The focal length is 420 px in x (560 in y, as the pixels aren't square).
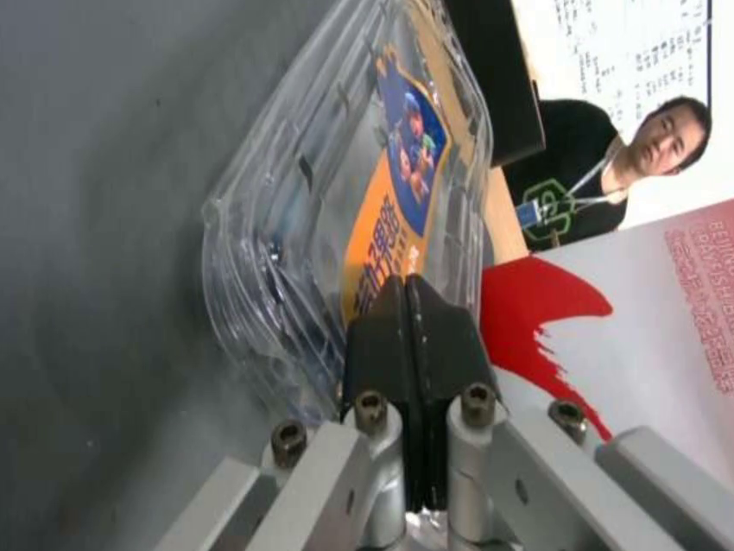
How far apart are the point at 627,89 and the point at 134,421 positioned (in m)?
2.930

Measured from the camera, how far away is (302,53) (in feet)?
0.577

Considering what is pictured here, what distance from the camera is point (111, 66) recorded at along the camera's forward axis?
0.097m

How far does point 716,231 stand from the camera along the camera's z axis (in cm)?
27.9

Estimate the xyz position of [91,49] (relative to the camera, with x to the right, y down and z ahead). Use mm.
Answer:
(-62, -38, 93)

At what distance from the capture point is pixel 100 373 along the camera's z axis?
8.3 cm

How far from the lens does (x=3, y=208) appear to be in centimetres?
7.3

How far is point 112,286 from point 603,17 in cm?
272.1

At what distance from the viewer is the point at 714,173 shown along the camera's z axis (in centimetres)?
255.7

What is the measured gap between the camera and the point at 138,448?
0.087 m

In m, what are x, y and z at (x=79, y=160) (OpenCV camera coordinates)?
(-0.059, -0.018, 0.086)

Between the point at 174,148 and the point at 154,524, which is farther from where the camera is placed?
the point at 174,148

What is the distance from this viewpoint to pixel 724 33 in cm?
215.0

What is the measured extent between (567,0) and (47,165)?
8.673 feet

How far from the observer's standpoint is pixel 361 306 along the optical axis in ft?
0.500

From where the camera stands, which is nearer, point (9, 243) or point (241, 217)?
point (9, 243)

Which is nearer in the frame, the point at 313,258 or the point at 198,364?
the point at 198,364

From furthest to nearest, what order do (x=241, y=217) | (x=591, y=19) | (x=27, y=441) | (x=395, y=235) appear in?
1. (x=591, y=19)
2. (x=395, y=235)
3. (x=241, y=217)
4. (x=27, y=441)

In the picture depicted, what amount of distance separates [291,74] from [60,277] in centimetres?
10.9

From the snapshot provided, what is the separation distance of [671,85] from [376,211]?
9.463ft

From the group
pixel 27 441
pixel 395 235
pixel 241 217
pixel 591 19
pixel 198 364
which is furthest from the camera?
pixel 591 19

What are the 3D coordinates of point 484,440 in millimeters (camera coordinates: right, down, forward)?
(27, 28, 96)

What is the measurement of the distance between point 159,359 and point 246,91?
0.251 ft
